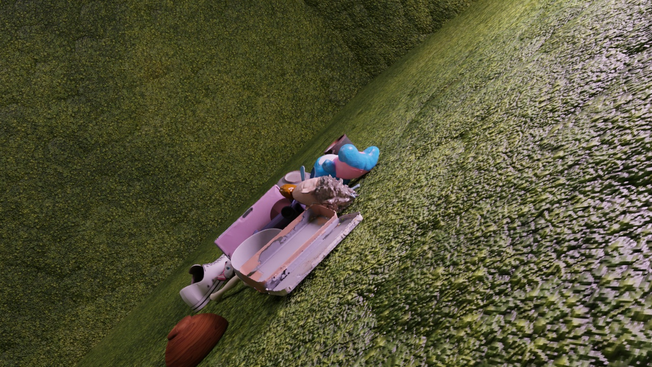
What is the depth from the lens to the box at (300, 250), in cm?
86.6
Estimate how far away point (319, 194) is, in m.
0.97
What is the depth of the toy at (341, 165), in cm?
117.4
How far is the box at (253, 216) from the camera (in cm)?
126.1
